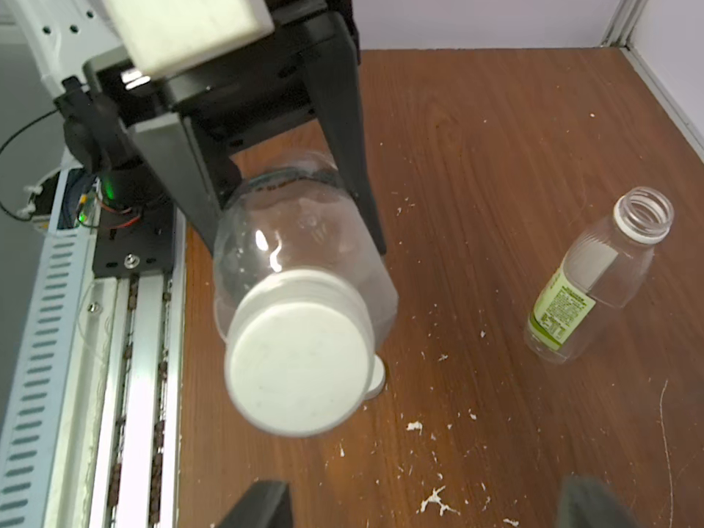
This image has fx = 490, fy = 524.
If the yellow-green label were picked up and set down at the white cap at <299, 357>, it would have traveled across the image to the left.
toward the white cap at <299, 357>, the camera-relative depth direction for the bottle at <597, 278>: closer
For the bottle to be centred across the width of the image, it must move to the left.
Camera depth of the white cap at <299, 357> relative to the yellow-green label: closer.
